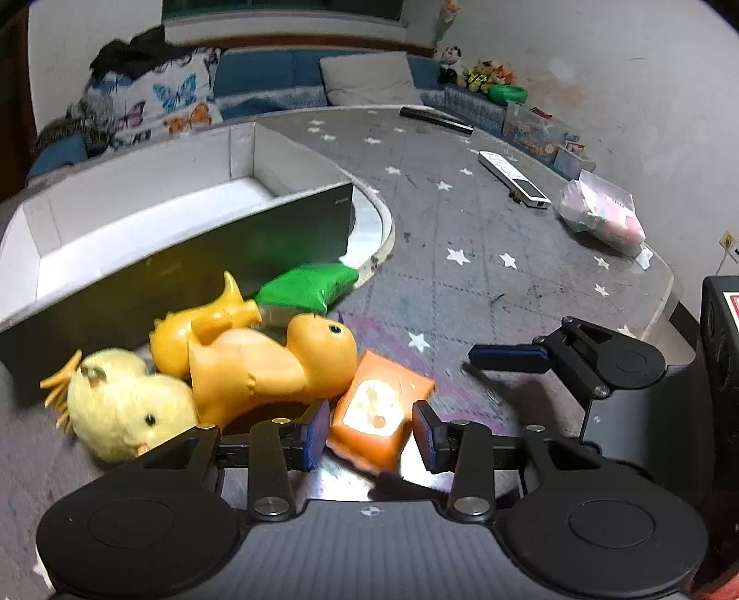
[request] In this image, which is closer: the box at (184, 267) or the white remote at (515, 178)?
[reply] box
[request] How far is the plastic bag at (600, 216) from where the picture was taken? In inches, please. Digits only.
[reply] 13.9
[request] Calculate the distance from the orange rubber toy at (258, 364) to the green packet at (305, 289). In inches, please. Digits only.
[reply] 2.8
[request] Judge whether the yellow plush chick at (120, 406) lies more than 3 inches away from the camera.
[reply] Yep
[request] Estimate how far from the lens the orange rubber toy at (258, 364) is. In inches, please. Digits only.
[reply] 6.0
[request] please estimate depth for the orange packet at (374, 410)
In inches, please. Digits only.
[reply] 6.9
